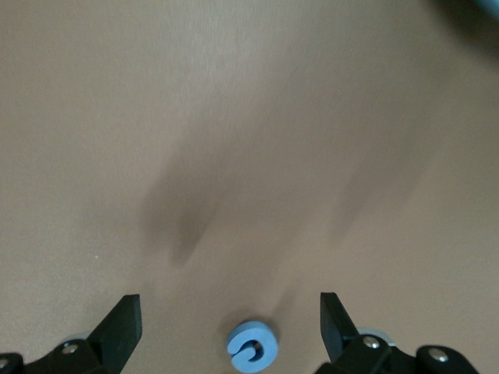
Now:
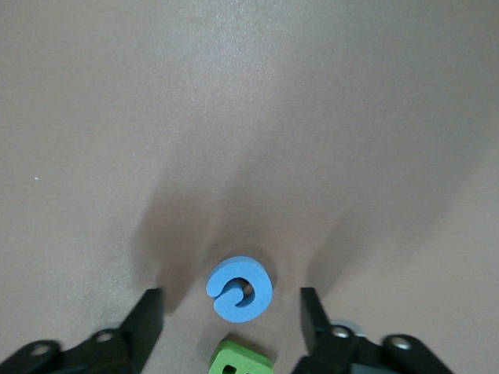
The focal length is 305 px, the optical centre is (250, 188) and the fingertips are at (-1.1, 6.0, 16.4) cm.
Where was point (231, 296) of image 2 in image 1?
[247, 353]
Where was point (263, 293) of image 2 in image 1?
[270, 350]
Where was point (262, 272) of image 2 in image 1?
[270, 334]
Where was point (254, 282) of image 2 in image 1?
[263, 343]
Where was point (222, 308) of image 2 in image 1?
[238, 362]
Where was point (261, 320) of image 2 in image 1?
[268, 371]
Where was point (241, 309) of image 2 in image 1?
[253, 363]
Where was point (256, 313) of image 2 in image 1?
[264, 365]
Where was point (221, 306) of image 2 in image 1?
[237, 361]
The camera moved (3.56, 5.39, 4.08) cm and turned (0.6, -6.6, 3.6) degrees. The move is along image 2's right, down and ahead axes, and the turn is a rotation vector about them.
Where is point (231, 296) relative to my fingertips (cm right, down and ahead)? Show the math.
Match in image 1: (247, 353)
Lens distortion: small
With the camera's turn undone = (247, 353) rotated by (-0.6, 6.6, -3.6) degrees = (293, 357)
Parallax in x = 293 - 231 = 62 px
Pixels from centre = 293 - 250 = 43 px
Depth = (focal length * move right - pixels from centre * move ahead) / parallax = (305 * 3.56 - 43 * 4.08) / 62 = (1085.8 - 175.44) / 62 = 910.36 / 62 = 14.7 cm
Right of the camera = (x - centre x) * depth / focal length = (231 - 250) * 14.7 / 305 = -0.9 cm
Down from the camera = (y - centre y) * depth / focal length = (296 - 188) * 14.7 / 305 = 5.2 cm
Offset = (right, down, depth) - fingertips = (-0.9, 5.2, 14.7) - (-1.1, 6.0, 16.4) = (0.2, -0.8, -1.7) cm
If I closed now, would that point be between the fingertips? yes
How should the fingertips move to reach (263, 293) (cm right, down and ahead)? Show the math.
Match in image 1: (270, 350)
Lens distortion: small
With the camera's turn undone = (270, 350) rotated by (-0.6, 6.6, -3.6) degrees = (316, 354)
Parallax in y = 354 - 293 = 61 px
Pixels from centre = 354 - 188 = 166 px
Depth = (focal length * move down - pixels from centre * move ahead) / parallax = (305 * 5.39 - 166 * 4.08) / 61 = (1643.95 - 677.28) / 61 = 966.67 / 61 = 15.8 cm
Right of the camera = (x - centre x) * depth / focal length = (263 - 250) * 15.8 / 305 = 0.7 cm
Down from the camera = (y - centre y) * depth / focal length = (293 - 188) * 15.8 / 305 = 5.4 cm
Offset = (right, down, depth) - fingertips = (0.7, 5.4, 15.8) - (-1.1, 6.0, 16.4) = (1.8, -0.6, -0.6) cm
If I closed now, would that point be between the fingertips? yes
